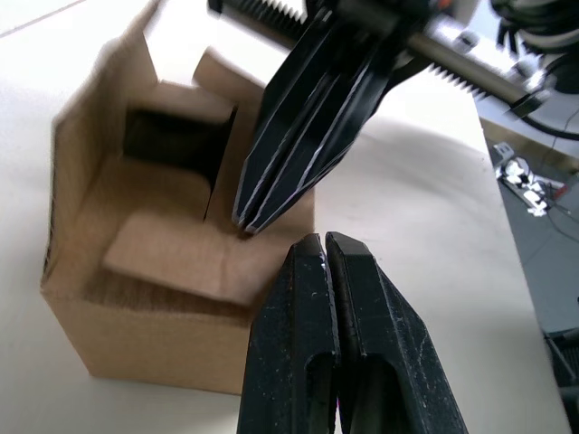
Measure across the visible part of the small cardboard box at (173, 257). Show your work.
Actual size ≈ 11.3 cm
Opposite edges: (157, 382), (198, 65)
Size in pixels = √((198 − 157)² + (382 − 65)²) = 320 px
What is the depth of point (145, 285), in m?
0.088
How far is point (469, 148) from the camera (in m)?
0.299
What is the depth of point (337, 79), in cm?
10.7
